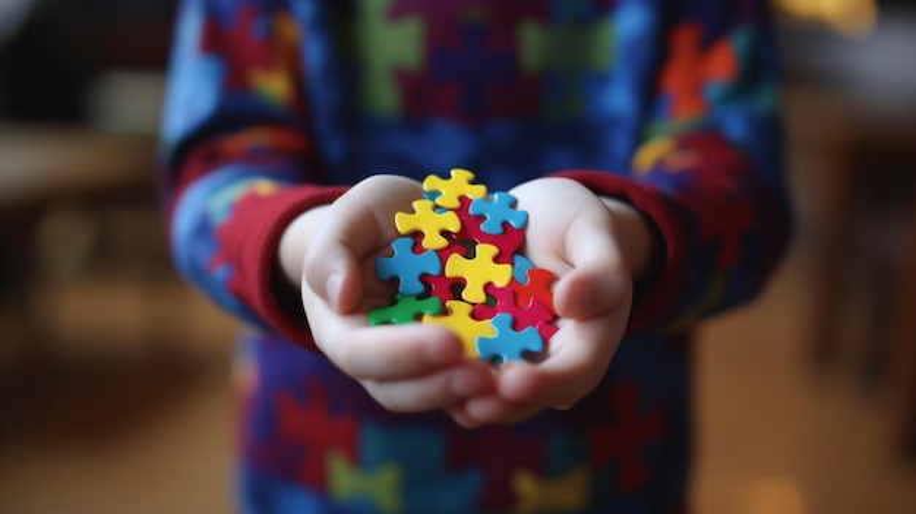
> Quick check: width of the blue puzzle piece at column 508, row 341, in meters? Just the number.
0.03
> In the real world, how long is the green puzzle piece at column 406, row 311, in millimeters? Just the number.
31
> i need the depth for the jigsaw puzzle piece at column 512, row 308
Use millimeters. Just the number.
604
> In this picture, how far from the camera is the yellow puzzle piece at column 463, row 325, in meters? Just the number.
0.60
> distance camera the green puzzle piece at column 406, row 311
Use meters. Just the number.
0.60
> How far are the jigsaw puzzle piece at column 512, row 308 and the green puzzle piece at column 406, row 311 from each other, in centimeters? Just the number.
5
